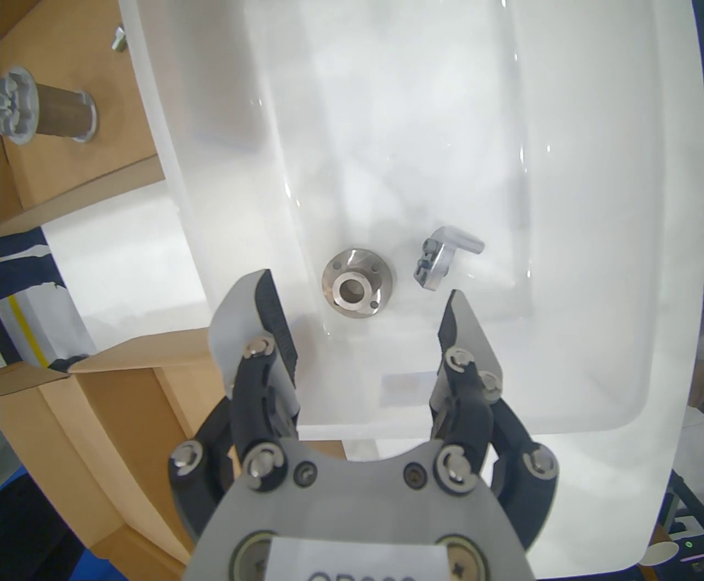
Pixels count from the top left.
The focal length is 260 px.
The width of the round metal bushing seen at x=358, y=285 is 0.05 m.
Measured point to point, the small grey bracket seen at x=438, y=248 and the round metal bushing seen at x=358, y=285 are 0.06 m apart.
